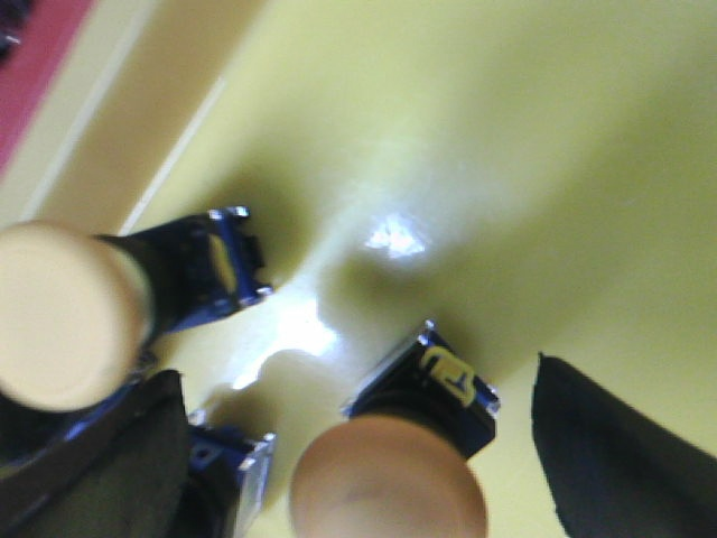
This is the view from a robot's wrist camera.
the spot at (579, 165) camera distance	15.6 cm
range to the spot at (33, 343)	11.2 cm
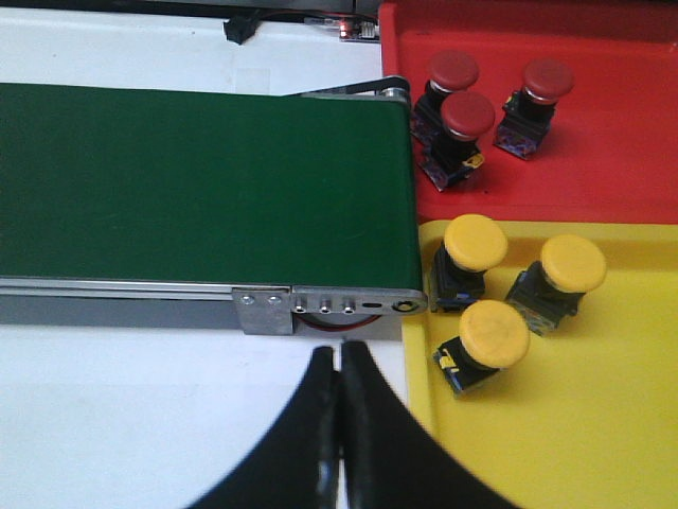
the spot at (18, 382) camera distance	33.4 cm
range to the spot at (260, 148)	34.8 cm
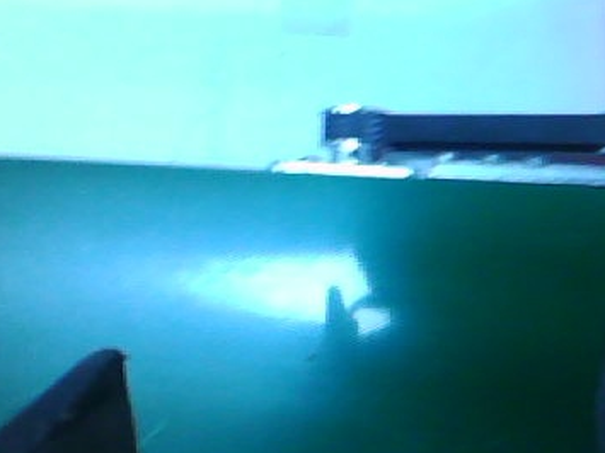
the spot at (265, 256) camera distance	26.5 cm
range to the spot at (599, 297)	25.1 cm
